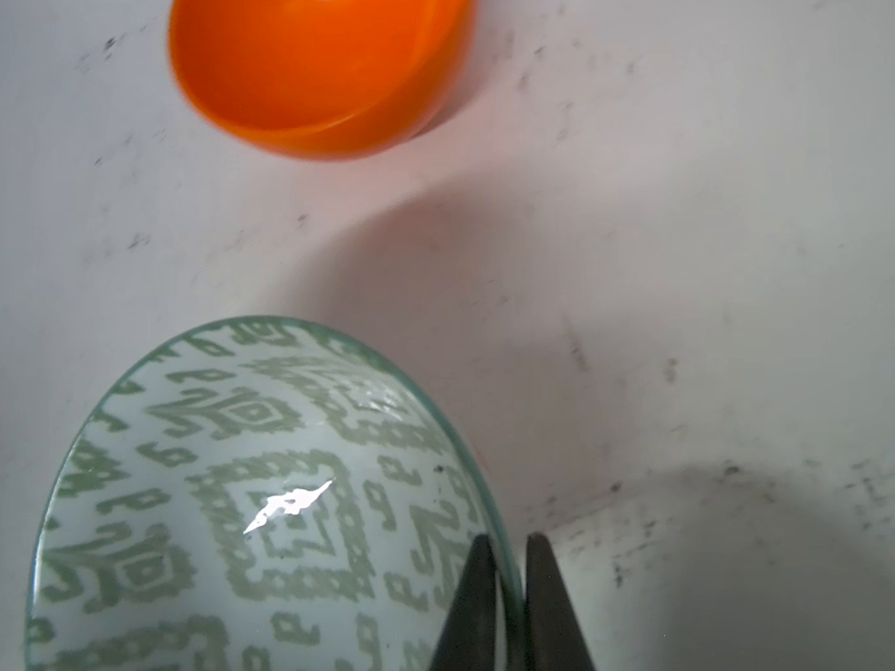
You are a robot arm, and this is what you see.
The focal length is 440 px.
- move to the orange bowl @ 323,18 in tool frame (mm): left: 79; up: 106; forward: 149
